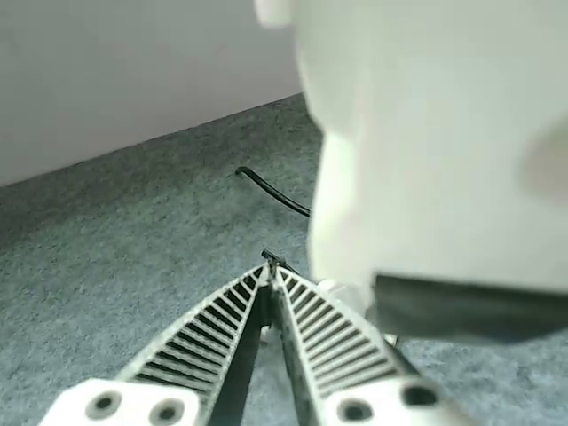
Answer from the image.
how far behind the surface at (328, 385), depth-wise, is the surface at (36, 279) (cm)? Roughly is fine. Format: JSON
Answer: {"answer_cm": 26}
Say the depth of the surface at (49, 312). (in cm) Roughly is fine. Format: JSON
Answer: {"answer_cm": 30}
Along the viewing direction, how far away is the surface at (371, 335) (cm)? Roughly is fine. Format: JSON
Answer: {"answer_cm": 9}
